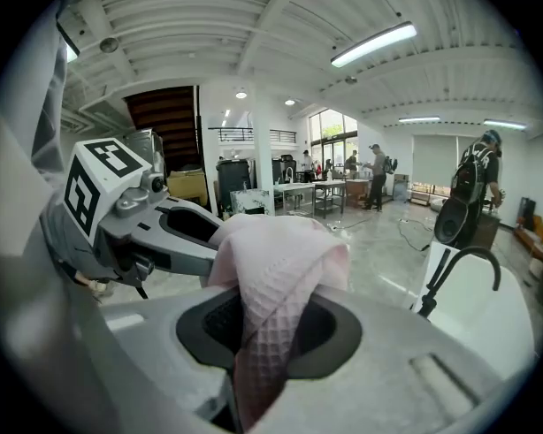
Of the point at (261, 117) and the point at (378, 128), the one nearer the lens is the point at (261, 117).
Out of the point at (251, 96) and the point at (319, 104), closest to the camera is the point at (251, 96).
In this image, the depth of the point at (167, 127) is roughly 2.00 m.
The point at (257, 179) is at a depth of 2.30 m.
